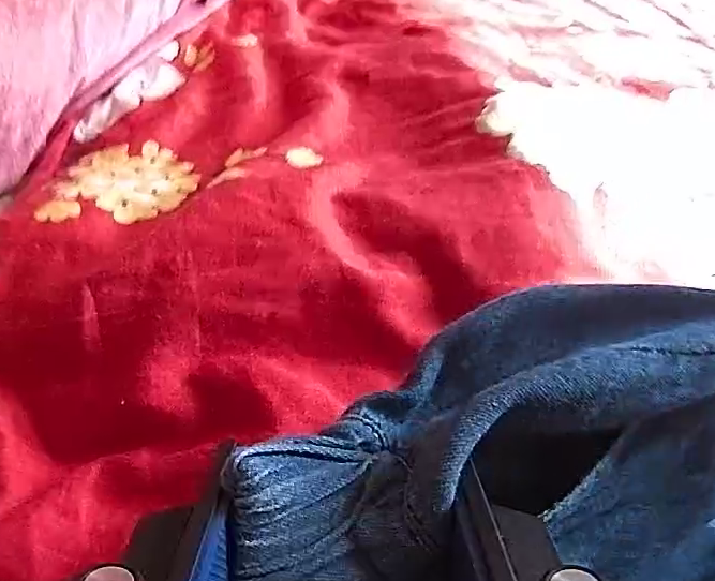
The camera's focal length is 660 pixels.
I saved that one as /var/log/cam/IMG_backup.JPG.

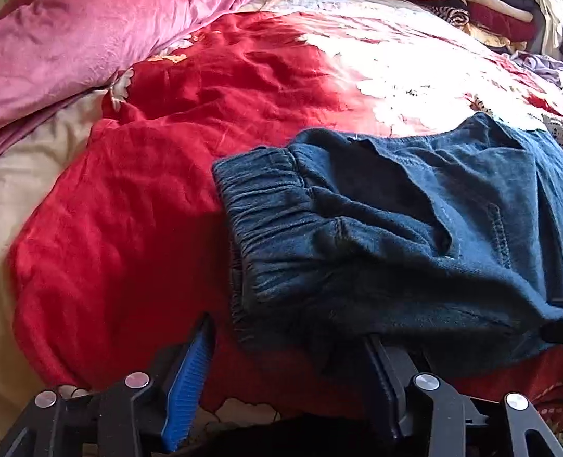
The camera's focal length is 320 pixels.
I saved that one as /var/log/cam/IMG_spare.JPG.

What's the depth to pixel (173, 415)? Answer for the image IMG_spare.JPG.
6.8 cm.
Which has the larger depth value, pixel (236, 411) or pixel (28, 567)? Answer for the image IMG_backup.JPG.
Pixel (236, 411).
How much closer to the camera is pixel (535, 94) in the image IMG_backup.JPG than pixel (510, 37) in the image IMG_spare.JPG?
92.3 cm.
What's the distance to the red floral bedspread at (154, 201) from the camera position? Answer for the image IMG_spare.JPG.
20.4 cm.
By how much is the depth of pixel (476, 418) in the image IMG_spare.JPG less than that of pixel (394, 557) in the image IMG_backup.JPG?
4.0 cm.
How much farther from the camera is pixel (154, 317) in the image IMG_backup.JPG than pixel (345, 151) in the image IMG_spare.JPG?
3.6 cm.
